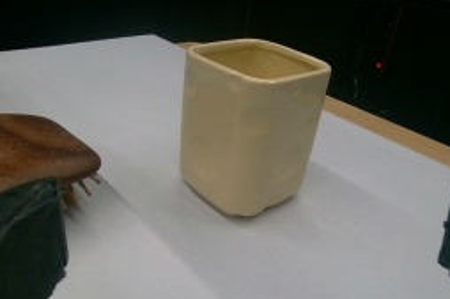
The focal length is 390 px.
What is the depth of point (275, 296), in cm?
22.8
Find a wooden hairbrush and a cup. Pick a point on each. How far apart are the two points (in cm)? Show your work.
Wooden hairbrush: at (7, 151), depth ≈ 24.5 cm
Cup: at (254, 85), depth ≈ 22.4 cm
Offset in the image plane ≈ 16.0 cm
Depth offset = 24.5 − 22.4 = 2.1 cm
Distance = √(offset in the image plane² + depth offset²) = √(16.0² + 2.1²) = 16.1 cm
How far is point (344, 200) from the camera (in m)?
0.32
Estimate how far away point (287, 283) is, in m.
0.24
